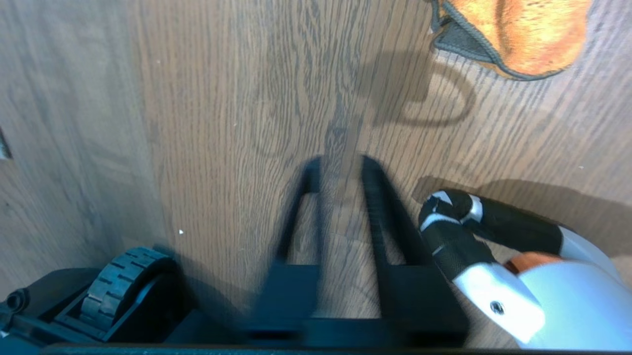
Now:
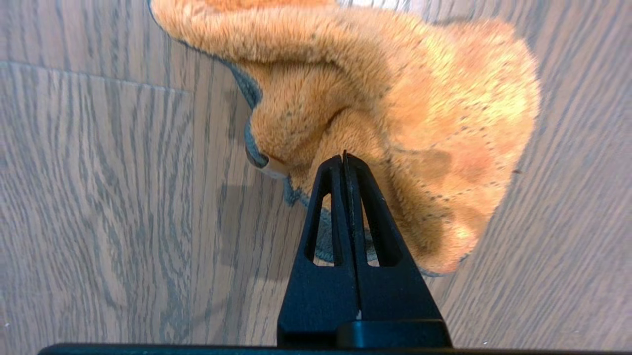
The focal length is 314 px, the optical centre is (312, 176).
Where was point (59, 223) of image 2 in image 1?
[278, 46]
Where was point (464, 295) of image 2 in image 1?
[564, 123]
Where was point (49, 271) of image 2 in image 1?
[265, 84]
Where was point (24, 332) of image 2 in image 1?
[242, 130]
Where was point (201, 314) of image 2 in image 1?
[354, 124]
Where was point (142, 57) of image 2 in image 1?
out of view
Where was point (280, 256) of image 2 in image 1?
[419, 77]
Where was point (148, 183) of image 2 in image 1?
[339, 15]
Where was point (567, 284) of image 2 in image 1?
out of view
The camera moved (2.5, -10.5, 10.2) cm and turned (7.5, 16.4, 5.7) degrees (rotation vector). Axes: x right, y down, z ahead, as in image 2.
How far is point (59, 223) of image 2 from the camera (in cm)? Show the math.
In image 1: (278, 46)
Lens distortion: small
With the camera's turn undone = (278, 46) rotated by (-7.5, -16.4, -5.7) degrees = (174, 92)
Shift in y = 92 - 223 = -131 px
Pixels from centre = 92 - 176 = -84 px
Depth = (focal length * move down - pixels from centre * move ahead) / shift = (314 * (-10.5) - (-84) * 10.2) / (-131) = (-3297 - (-856.8)) / (-131) = -2440.2 / (-131) = 18.6 cm
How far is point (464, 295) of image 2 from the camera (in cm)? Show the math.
In image 1: (564, 123)
Lens distortion: too large to triangulate
Estimated depth ≈ 20.9 cm
